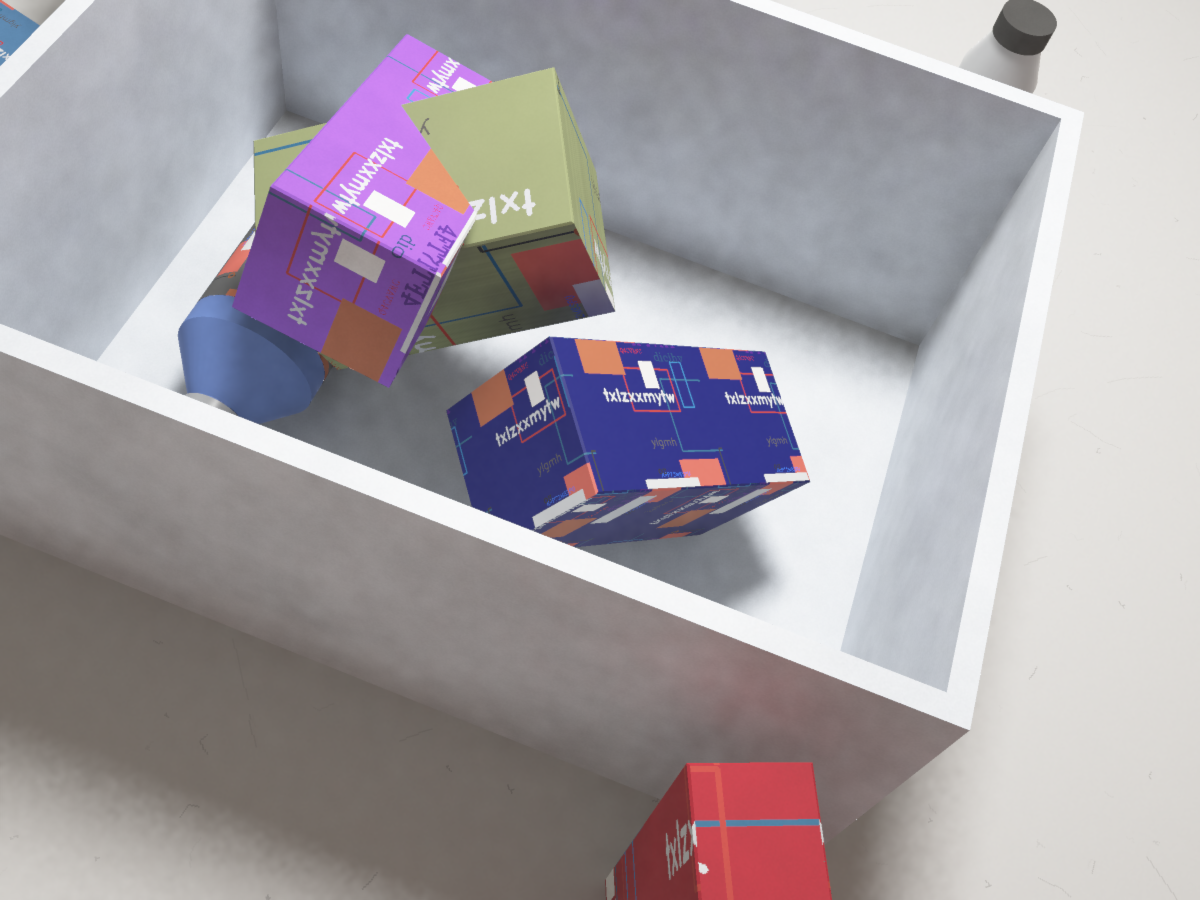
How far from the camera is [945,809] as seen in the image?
1.728ft

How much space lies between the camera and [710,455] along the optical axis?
1.606 feet

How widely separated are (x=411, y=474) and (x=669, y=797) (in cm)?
24.7

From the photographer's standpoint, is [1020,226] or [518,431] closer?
[518,431]

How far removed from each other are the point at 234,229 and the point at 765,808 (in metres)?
0.434

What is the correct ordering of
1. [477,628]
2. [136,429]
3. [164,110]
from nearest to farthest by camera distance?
[136,429] < [477,628] < [164,110]

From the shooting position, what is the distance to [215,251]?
62.3 cm

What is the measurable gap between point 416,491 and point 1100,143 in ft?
1.941

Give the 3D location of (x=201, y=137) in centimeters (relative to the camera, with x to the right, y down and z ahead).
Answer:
(-19.9, -15.6, 59.7)

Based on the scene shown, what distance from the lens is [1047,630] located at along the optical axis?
1.907ft

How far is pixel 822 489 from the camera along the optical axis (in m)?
0.601

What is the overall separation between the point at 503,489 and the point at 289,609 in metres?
0.099

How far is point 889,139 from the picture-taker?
55.8cm

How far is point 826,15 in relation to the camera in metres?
0.803

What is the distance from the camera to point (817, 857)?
343mm

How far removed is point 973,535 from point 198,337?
1.105ft

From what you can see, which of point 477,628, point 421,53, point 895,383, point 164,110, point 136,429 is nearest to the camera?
point 136,429

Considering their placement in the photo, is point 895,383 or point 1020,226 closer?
point 1020,226

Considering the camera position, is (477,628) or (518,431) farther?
(518,431)

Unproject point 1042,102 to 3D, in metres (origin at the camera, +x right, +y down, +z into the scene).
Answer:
(0.194, -0.152, 0.523)

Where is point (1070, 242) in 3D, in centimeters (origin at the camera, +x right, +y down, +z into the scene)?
(28.5, -12.6, 72.4)

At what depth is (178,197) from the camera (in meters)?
0.597

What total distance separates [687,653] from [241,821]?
21.4 centimetres
